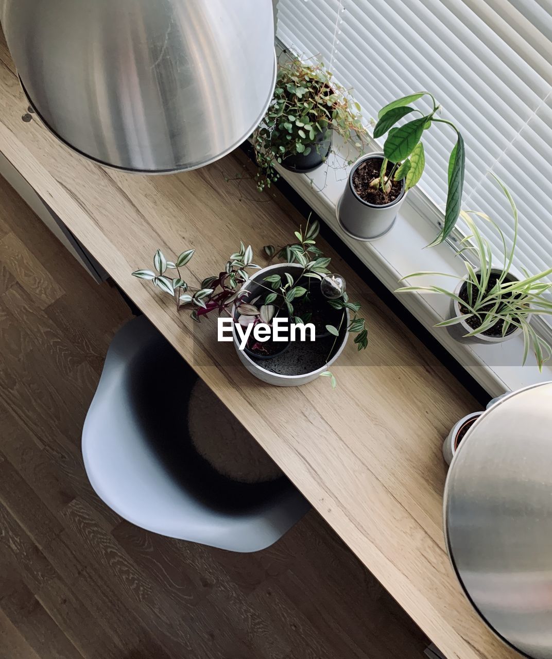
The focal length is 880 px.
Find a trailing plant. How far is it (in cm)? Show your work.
Position in the image: (273, 286)
Edges: (132, 274), (360, 306)
Apparent span = sqrt((360 - 132)^2 + (306 - 274)^2) = 230 px
Actual span ≈ 44.3 cm
Distance from the camera = focal length * actual span / apparent span = 880 * 44.3 / 230 = 169.5 cm
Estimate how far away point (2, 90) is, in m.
1.891
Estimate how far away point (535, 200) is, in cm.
159.5
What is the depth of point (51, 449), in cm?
251.5
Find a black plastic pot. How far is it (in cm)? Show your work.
Position in the image: (312, 157)
Edges: (289, 171), (330, 139)
Apparent span = sqrt((330 - 289)^2 + (171 - 139)^2) = 52 px
Actual span ≈ 10.4 cm
Distance from the camera = focal length * actual span / apparent span = 880 * 10.4 / 52 = 176.0 cm
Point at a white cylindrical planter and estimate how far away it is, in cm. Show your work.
Position in the image: (268, 372)
Edges: (269, 265), (296, 385)
Apparent span = sqrt((296 - 269)^2 + (385 - 265)^2) = 123 px
Actual span ≈ 23.3 cm
Distance from the camera = focal length * actual span / apparent span = 880 * 23.3 / 123 = 166.7 cm
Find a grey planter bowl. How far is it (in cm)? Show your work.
Position in the image: (297, 351)
Edges: (264, 268), (304, 383)
Apparent span = sqrt((304 - 264)^2 + (383 - 268)^2) = 122 px
Actual span ≈ 23.6 cm
Distance from the camera = focal length * actual span / apparent span = 880 * 23.6 / 122 = 170.2 cm
